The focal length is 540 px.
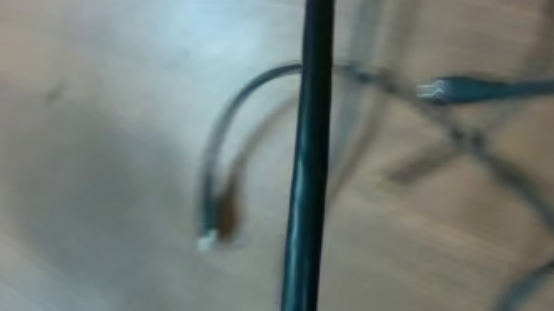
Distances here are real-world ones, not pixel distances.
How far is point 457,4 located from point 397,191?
113mm

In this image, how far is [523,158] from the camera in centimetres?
29.3

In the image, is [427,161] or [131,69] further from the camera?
[131,69]

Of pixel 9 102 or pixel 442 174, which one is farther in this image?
pixel 9 102

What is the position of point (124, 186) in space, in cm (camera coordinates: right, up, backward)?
(-11.4, -2.4, -41.2)

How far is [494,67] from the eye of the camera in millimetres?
303

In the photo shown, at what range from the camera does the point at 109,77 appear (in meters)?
0.424

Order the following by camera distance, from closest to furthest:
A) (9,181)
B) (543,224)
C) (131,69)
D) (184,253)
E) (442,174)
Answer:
(543,224) < (442,174) < (184,253) < (131,69) < (9,181)

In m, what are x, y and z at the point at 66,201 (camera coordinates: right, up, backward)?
(-0.168, -0.037, -0.437)

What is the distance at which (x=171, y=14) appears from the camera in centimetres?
40.2

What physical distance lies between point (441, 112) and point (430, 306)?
11.3cm

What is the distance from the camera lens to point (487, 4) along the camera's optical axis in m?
0.307

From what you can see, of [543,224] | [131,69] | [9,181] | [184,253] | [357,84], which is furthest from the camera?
[9,181]

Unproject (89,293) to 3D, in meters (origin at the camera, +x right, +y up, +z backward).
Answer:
(-0.147, -0.109, -0.422)

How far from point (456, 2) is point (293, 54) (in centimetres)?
10.3

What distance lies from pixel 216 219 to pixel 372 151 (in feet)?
0.389

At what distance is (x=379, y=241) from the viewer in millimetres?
325

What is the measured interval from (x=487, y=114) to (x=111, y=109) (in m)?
0.272

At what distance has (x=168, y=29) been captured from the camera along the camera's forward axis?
403mm

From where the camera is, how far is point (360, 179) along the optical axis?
33.3 cm

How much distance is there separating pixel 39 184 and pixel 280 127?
0.731 feet

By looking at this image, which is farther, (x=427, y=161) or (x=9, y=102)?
(x=9, y=102)

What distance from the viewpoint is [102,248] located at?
41.8cm
